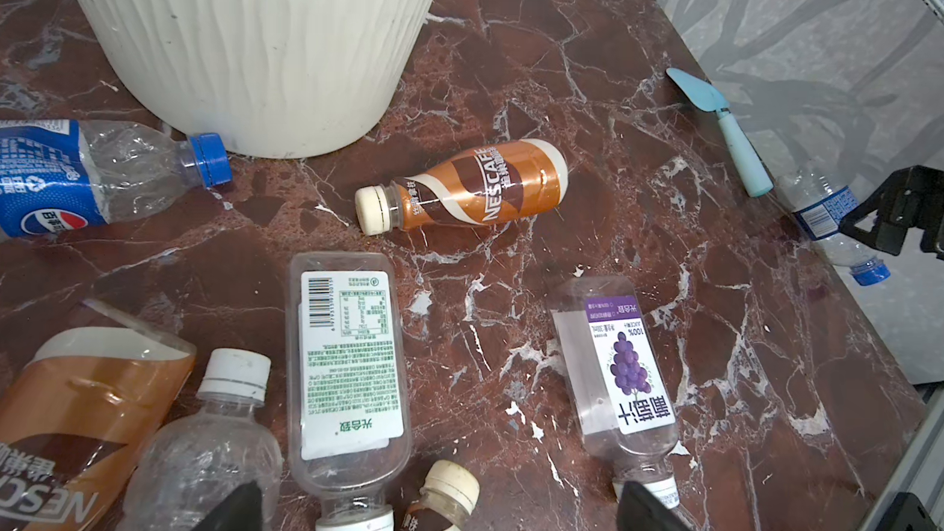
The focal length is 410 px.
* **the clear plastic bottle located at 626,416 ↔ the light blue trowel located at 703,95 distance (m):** 0.445
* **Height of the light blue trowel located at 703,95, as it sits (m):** 0.026
